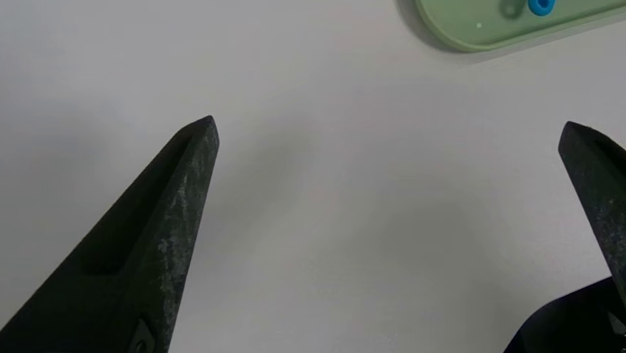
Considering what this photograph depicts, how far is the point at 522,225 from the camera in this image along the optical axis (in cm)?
24.8

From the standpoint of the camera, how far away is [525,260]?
9.75 inches

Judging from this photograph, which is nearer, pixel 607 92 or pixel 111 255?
pixel 111 255

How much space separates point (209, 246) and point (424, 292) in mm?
113

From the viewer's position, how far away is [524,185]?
0.248 metres

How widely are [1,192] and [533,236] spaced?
0.270m

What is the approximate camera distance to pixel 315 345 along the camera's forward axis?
0.238 m

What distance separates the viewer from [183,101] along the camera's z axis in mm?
234

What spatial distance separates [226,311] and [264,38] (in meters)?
0.138

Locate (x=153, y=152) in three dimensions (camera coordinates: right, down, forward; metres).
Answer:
(-0.078, -0.012, 0.233)

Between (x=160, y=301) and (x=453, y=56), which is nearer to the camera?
(x=160, y=301)

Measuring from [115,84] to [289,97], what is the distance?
0.085 m

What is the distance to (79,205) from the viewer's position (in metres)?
0.230

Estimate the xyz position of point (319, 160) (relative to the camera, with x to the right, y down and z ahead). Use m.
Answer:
(0.004, -0.009, 0.240)

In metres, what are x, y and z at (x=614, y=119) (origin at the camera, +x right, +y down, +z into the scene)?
(0.178, -0.033, 0.254)

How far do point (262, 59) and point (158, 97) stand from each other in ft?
0.180

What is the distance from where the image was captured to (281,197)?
0.238 metres

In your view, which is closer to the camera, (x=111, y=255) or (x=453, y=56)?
(x=111, y=255)

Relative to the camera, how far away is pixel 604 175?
0.096 m

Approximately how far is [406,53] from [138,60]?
0.455 ft

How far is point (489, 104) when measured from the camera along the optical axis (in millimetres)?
248
